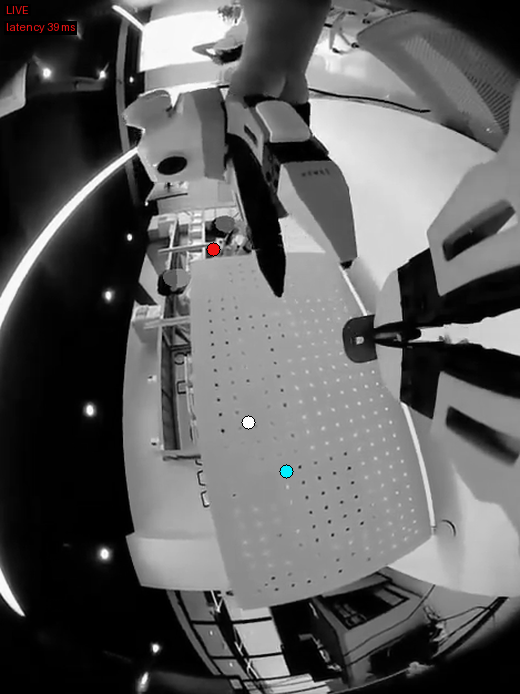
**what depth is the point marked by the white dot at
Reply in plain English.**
I'd estimate 0.349 m.

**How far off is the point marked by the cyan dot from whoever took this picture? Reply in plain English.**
Depth: 0.313 m.

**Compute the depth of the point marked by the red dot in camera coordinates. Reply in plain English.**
3.513 m from the camera.

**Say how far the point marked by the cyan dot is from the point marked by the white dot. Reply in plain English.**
Approximately 0.096 m.

